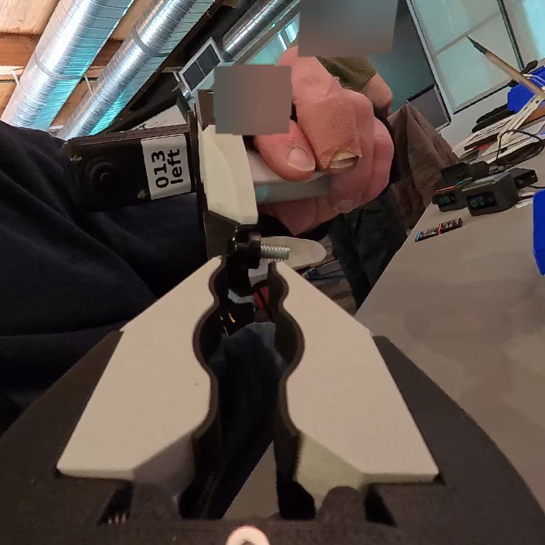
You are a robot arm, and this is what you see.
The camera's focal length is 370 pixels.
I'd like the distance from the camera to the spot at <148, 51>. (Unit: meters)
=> approx. 3.808 m
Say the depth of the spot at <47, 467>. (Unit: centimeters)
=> approx. 5.8 cm
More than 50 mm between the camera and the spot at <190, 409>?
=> yes
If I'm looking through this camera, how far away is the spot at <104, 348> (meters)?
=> approx. 0.085 m
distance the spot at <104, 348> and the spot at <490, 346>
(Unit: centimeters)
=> approx. 33.6 cm
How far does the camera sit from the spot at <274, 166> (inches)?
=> approx. 6.4 in
